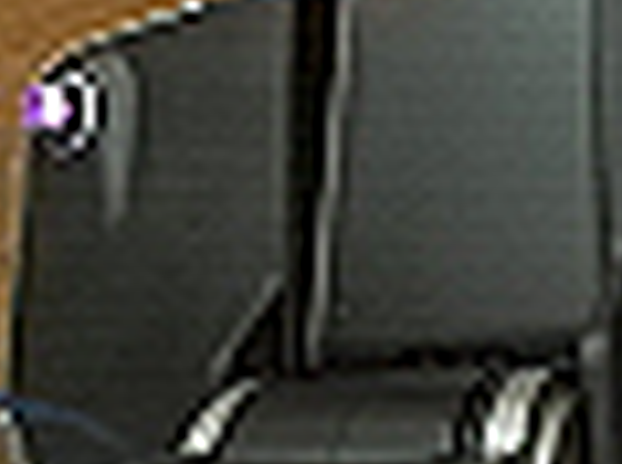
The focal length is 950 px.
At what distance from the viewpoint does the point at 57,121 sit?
64.6 centimetres

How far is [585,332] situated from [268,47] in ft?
0.828

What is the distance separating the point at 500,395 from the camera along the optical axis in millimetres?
364

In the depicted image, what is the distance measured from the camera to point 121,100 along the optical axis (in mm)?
637

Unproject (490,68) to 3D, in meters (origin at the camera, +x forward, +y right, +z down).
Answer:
(0.511, 0.098, -0.090)

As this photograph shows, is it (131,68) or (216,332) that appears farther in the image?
(131,68)

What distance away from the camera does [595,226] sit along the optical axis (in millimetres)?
463

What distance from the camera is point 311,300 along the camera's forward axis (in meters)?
0.544

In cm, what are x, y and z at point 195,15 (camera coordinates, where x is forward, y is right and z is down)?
(61.5, -7.0, -13.6)

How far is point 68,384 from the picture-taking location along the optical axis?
2.087 feet

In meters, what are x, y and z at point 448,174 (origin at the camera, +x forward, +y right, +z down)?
(0.520, 0.076, -0.032)

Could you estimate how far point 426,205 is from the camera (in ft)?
1.721

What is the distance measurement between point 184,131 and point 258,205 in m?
0.078

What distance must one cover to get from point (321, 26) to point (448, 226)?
0.152 m

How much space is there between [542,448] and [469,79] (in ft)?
0.781

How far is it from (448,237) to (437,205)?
20 mm

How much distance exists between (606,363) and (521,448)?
8.2 centimetres

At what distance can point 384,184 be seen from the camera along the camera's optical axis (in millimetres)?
545

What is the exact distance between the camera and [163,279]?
0.597 m
